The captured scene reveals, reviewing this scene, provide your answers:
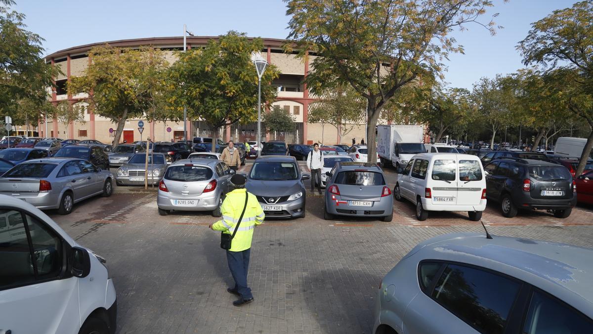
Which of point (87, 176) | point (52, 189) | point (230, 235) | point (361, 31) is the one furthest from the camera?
point (361, 31)

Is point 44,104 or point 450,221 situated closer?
point 450,221

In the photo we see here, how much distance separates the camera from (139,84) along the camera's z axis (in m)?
29.8

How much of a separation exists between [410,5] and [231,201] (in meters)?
13.0

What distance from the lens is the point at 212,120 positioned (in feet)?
70.9

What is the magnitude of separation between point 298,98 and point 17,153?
147ft

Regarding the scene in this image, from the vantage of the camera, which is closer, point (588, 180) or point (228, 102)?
point (588, 180)

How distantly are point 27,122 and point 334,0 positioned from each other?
178 ft

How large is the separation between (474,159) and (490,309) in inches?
352

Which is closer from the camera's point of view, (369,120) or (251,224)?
(251,224)

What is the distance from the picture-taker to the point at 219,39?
848 inches

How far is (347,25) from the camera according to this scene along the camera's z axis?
15359mm

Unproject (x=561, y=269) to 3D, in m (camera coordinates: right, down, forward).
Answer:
(1.59, 0.62, 2.40)

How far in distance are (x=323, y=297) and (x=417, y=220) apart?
6.39 m

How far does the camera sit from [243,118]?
72.9 feet

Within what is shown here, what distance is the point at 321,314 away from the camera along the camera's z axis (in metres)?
5.04

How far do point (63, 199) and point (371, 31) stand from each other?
38.3ft

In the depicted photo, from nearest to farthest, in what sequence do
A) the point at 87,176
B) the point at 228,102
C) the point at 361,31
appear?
the point at 87,176, the point at 361,31, the point at 228,102

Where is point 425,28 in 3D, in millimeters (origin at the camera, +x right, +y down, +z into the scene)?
(4874, -5220, 15164)

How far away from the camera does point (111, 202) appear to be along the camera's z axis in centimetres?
1355

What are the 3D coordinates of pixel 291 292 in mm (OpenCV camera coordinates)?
(-75, 1806, 5785)

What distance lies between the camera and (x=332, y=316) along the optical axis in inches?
196

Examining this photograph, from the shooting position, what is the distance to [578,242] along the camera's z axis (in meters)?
8.95
